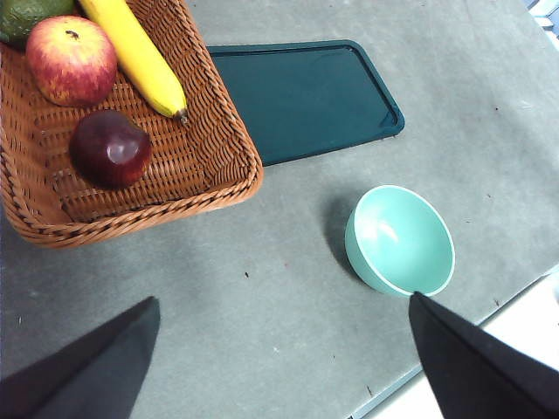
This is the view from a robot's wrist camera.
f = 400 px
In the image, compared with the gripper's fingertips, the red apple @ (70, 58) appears higher.
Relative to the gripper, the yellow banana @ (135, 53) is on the left.
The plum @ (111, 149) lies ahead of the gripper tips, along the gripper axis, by 19.7 centimeters.
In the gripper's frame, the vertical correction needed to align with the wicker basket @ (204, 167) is 2.7 centimeters down.
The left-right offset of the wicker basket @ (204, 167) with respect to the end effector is 8.2 centimeters to the left.
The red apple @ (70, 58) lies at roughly 31.8 centimeters from the camera.
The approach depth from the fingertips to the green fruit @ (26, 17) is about 27.1 centimeters.
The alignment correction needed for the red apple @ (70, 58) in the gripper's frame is 17.3 centimeters to the left and 7.3 centimeters up.
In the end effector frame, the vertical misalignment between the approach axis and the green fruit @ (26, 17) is 10.8 centimeters up.
